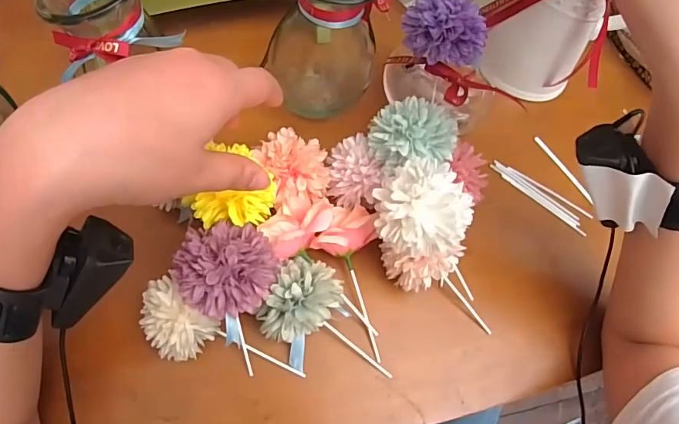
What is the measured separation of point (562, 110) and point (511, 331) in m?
0.262

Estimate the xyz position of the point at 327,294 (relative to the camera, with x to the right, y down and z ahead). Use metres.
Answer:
(-0.008, 0.053, 0.303)

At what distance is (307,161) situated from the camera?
1.105 feet

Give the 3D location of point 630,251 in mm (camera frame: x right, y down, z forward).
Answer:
(204, 23, 286)

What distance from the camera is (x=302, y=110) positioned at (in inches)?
15.02

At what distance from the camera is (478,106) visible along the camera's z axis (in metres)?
0.407

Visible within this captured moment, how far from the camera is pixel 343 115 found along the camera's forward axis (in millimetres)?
393

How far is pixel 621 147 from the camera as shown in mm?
234

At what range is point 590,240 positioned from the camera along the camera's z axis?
0.393m

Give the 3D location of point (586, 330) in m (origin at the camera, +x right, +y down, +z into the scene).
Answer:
(0.208, 0.094, 0.348)

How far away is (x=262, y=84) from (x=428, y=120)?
129 mm

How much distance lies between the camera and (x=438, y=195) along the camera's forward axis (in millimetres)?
287

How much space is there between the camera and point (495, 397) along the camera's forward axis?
337mm

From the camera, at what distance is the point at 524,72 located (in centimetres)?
41.6
